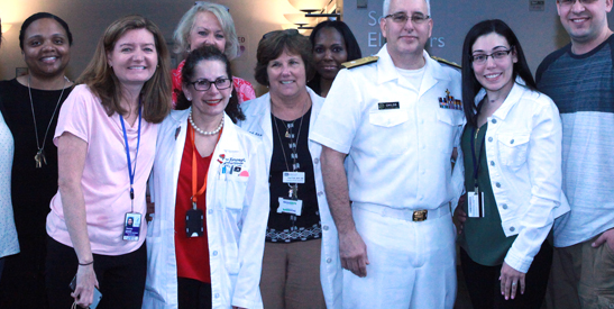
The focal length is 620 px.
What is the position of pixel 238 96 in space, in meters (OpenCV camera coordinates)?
(-0.32, -0.27, 2.89)

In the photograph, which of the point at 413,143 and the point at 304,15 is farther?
the point at 304,15

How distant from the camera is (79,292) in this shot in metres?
2.17

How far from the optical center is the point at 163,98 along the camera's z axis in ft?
8.03

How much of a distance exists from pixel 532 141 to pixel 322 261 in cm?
95

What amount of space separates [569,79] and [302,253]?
1307mm

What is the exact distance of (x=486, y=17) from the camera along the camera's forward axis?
6.73 meters

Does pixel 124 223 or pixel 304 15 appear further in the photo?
pixel 304 15

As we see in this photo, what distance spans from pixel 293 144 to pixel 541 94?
3.30 ft

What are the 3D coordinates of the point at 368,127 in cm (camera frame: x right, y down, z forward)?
(25, -11, 256)

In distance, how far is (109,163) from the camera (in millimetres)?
2283

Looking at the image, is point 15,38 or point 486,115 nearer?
point 486,115

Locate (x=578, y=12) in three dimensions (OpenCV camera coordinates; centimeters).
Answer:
(108, -56, 254)

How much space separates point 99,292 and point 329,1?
7062mm

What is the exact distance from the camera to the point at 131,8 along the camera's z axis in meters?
10.8

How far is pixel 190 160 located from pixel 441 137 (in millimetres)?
1025

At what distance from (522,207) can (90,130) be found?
1636 mm

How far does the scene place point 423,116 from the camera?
8.39 ft

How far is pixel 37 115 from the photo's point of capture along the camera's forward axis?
270cm

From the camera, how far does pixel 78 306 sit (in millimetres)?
2284

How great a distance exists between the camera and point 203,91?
2476 millimetres
